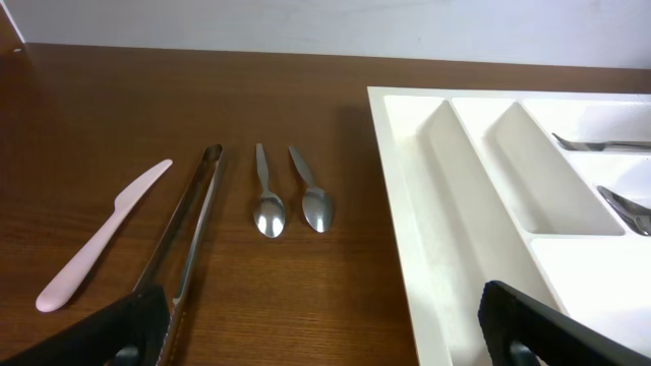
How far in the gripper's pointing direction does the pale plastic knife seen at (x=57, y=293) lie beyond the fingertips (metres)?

0.107 metres

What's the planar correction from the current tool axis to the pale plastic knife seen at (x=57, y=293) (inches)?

7.7 inches left, then 4.1 inches down

